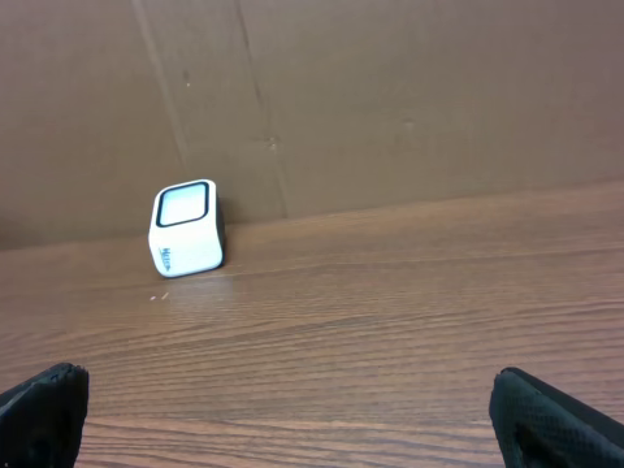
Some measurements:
- viewer distance to the spot at pixel (261, 260): 546 millimeters.
- the spot at pixel (536, 135) → the spot at pixel (261, 260) length: 385 millimeters.
- d(the spot at pixel (597, 202), the spot at pixel (117, 363)): 573 millimeters.
